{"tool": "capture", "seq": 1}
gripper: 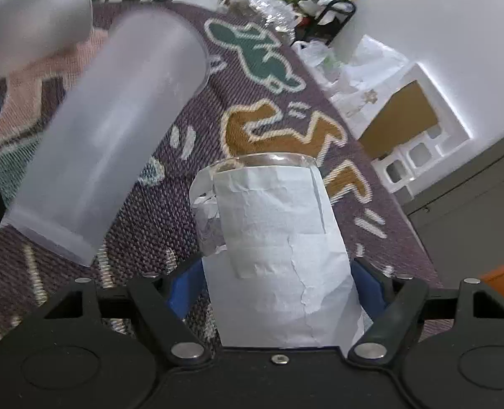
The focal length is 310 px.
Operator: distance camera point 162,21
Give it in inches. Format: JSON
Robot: {"value_in": 6.7}
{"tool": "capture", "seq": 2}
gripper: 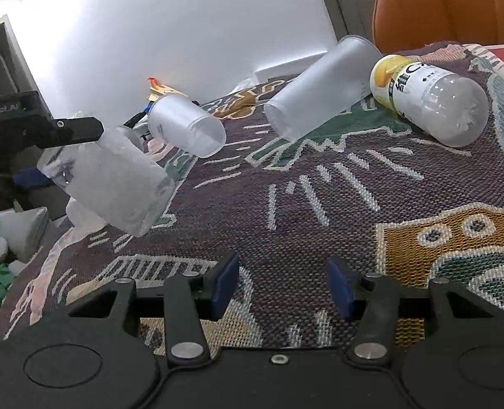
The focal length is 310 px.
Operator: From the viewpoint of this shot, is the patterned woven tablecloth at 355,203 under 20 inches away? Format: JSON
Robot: {"value": true}
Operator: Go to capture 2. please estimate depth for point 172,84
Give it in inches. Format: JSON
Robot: {"value_in": 79.0}
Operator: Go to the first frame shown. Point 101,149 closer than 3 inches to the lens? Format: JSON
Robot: {"value": false}
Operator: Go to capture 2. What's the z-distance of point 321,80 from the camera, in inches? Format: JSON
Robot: {"value_in": 12.9}
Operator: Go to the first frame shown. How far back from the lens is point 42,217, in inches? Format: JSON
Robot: {"value_in": 4.7}
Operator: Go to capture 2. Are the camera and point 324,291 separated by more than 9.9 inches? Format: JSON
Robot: {"value": false}
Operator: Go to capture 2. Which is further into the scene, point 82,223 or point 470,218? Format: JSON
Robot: {"value": "point 82,223"}
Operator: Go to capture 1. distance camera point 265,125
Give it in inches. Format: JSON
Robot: {"value_in": 11.0}
